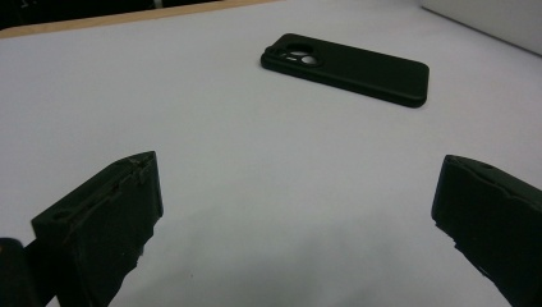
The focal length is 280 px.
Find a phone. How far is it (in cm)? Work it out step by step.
Position in the image: (386, 77)
Edge pixels: (267, 47), (427, 87)
Size in pixels = √((427 − 267)² + (87 − 47)²) = 165 px
Physical size ≈ 16.3 cm
Distance = focal length × physical size ÷ size in pixels = 280 × 16.3 ÷ 165 = 27.7 cm
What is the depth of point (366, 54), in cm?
29.8
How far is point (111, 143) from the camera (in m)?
0.205
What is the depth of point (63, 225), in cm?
5.4
